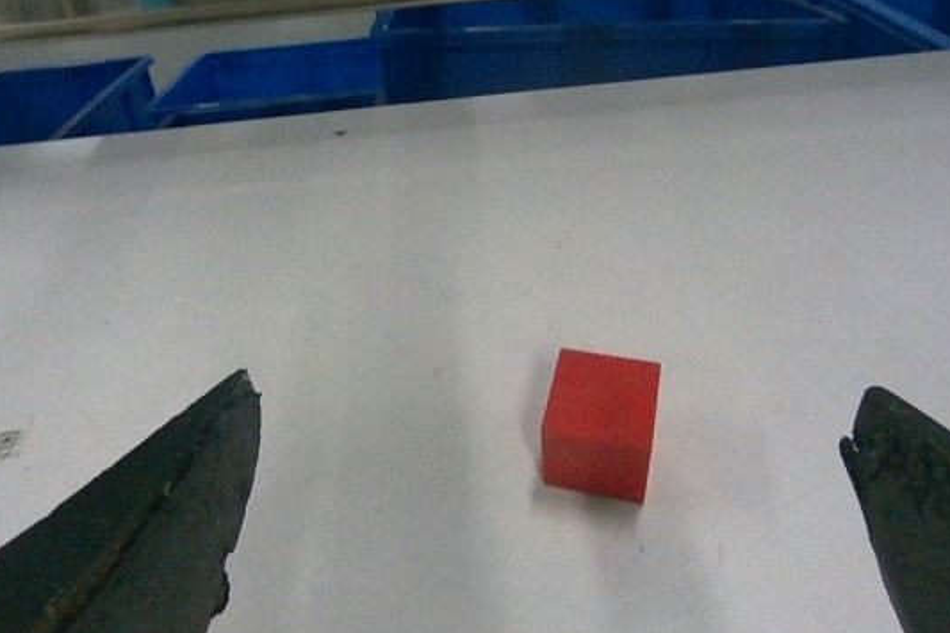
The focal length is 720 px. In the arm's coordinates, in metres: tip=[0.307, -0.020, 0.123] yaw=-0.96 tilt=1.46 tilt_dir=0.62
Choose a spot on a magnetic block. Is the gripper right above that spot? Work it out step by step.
Magnetic block: at (601, 421)
Going straight down, the gripper lands: below the image
Gap right in the image ≈ 0.019 m
Gap up in the image ≈ 0.082 m
Image right, in the arm's axes = (cos(yaw), sin(yaw)) = (cos(-0.96), sin(-0.96)) = (0.574, -0.819)
Image up, in the arm's axes = (-sin(yaw), cos(yaw)) = (0.819, 0.574)
Move = gap right × image right + gap up × image up = 0.019 × (0.574, -0.819) + 0.082 × (0.819, 0.574) = (0.078, 0.032) m
New position = tip + move = (0.307, -0.020) + (0.078, 0.032) = (0.385, 0.012) m
Distance to move = √(0.078² + 0.032²) = 0.084 m
Lined up (within 0.02 m)? 0.084 ≥ 0.02, so no
